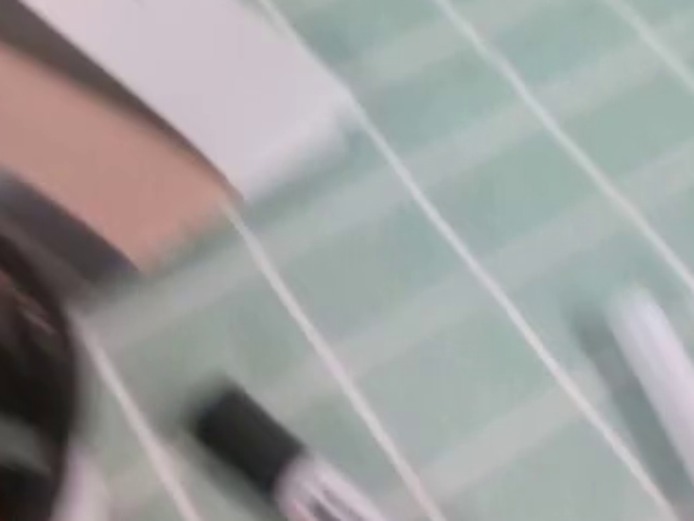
- What's the black cap's width in mm? A rough figure will do. Digits only.
= 14
- Looking at this photo, what's the depth of the black cap in mm? A rough figure will do. Digits only.
= 318
